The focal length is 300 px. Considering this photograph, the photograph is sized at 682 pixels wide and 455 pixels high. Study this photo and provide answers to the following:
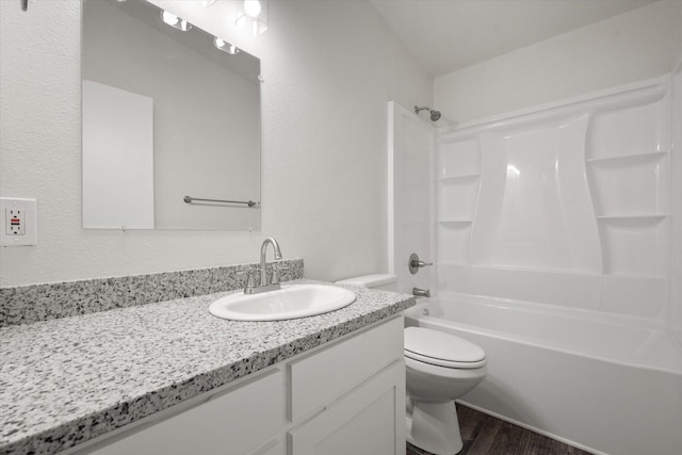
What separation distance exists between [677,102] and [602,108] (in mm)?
357

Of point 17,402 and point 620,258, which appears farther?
point 620,258

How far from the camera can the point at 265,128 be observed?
1.27m

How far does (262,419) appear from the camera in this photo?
570 millimetres

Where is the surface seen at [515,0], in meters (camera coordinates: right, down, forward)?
(1.11, -1.45, 1.89)

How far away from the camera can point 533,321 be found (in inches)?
85.3

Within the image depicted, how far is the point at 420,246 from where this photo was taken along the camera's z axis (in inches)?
98.4

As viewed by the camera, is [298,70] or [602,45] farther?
[602,45]

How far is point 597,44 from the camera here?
2109mm

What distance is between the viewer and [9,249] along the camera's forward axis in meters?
0.70

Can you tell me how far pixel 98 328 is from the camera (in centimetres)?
67

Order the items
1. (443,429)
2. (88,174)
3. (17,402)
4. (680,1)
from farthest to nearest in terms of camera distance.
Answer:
(680,1), (443,429), (88,174), (17,402)

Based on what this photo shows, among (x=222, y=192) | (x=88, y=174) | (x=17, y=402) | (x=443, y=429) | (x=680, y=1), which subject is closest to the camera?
(x=17, y=402)

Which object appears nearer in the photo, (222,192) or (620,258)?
(222,192)

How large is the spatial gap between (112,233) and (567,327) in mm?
2589

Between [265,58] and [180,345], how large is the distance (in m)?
1.19

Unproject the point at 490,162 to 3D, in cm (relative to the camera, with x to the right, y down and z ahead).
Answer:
(126, -55, 250)

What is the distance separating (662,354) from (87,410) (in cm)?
223

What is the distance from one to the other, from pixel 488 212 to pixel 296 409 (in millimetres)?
2370

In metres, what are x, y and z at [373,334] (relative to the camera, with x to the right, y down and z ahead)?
(0.09, 0.30, 0.84)

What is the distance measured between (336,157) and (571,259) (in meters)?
1.87

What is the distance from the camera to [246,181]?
120cm

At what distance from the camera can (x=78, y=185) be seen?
80cm
